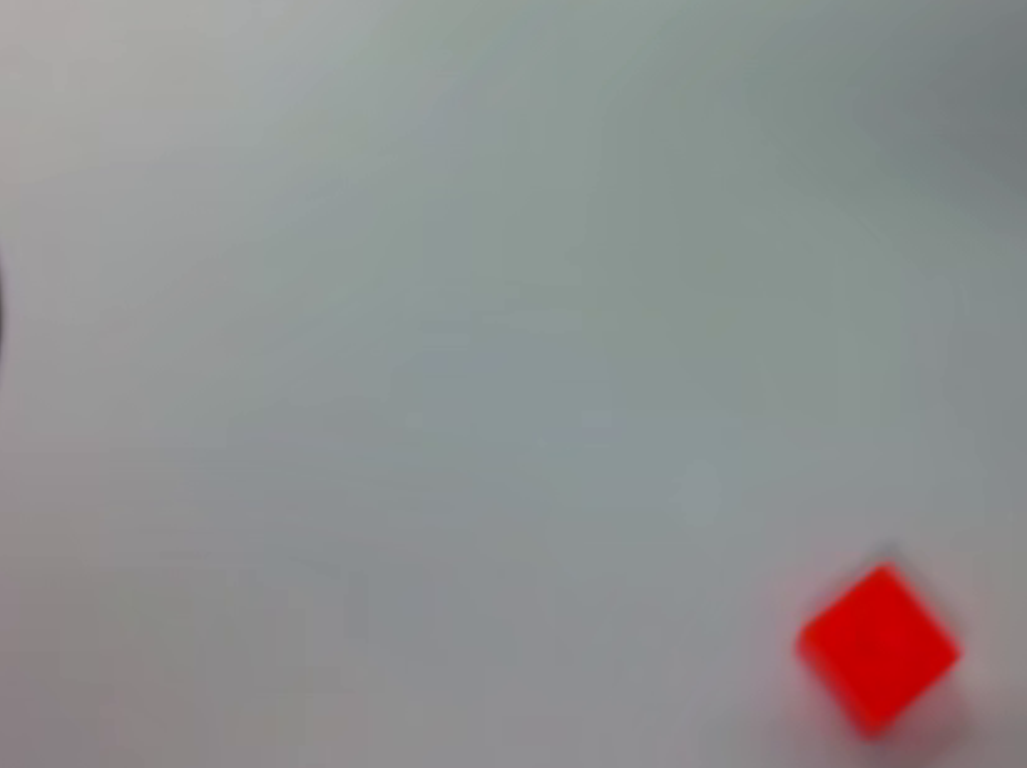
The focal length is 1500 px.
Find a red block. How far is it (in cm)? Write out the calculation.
Pixel: (876, 647)
Edges: (828, 690), (926, 610)
Apparent size = sqrt((926 - 828)^2 + (690 - 610)^2) = 127 px
Real size: about 1.7 cm
Depth = focal length * real size / apparent size = 1500 * 1.7 / 127 = 20.1 cm
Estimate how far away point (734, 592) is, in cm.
21.0
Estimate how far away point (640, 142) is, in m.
0.243
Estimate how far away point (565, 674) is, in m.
0.205
